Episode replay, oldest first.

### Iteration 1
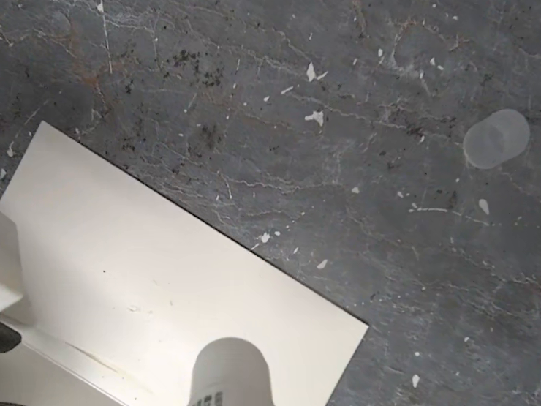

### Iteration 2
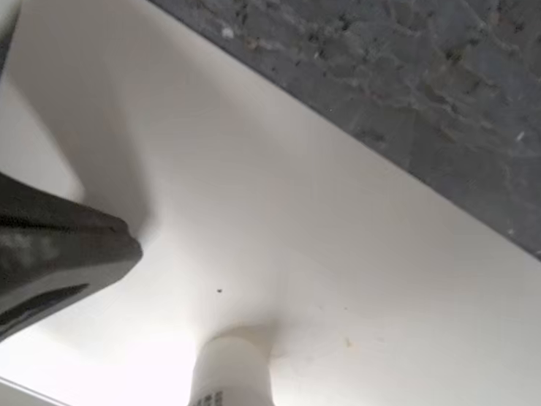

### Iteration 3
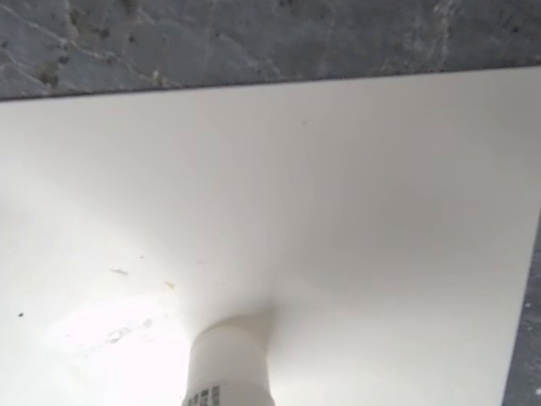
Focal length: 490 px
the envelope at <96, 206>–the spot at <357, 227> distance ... 71 mm.
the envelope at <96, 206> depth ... 126 mm.
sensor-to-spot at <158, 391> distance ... 142 mm.
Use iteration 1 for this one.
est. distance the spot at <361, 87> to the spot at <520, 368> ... 184 mm.
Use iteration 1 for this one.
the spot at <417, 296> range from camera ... 294 mm.
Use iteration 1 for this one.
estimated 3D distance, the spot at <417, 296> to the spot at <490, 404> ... 76 mm.
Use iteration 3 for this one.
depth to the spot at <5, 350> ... 131 mm.
